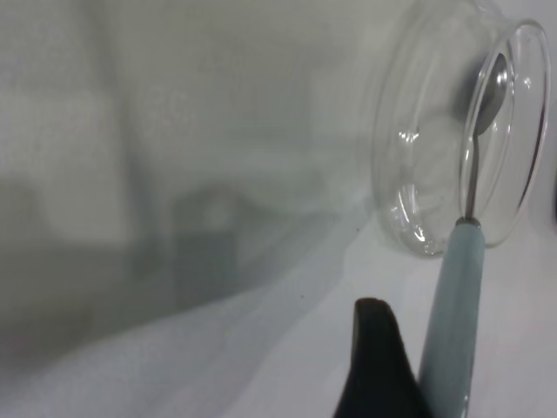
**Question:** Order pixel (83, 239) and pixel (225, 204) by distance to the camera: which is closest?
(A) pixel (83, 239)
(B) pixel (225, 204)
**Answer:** (A) pixel (83, 239)

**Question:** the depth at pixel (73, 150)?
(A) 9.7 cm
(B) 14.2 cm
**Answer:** (A) 9.7 cm

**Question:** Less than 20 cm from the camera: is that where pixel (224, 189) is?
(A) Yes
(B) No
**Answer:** (A) Yes

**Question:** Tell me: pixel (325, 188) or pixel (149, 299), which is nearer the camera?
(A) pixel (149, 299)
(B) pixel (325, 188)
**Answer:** (A) pixel (149, 299)

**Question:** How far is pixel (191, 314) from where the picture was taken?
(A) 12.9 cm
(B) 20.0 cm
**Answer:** (A) 12.9 cm

